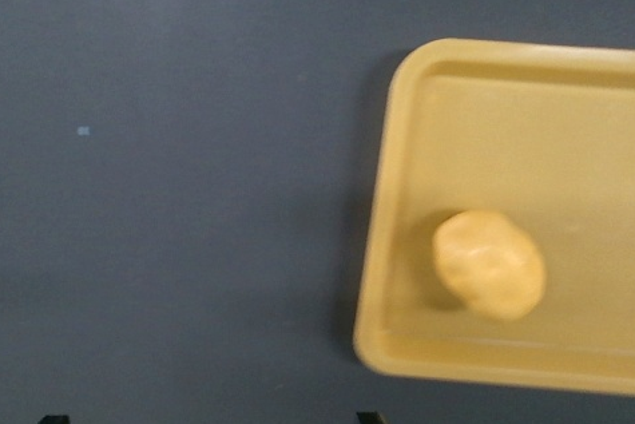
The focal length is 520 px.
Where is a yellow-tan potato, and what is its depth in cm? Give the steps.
Pixel: (488, 261)
Opposite edges: (447, 220), (533, 306)
Apparent size = sqrt((533 - 447)^2 + (306 - 220)^2) = 122 px
Actual size: about 9.1 cm
Distance = focal length * actual size / apparent size = 520 * 9.1 / 122 = 38.8 cm
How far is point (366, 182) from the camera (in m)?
0.413
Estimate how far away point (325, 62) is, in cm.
38.6
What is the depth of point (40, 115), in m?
0.411
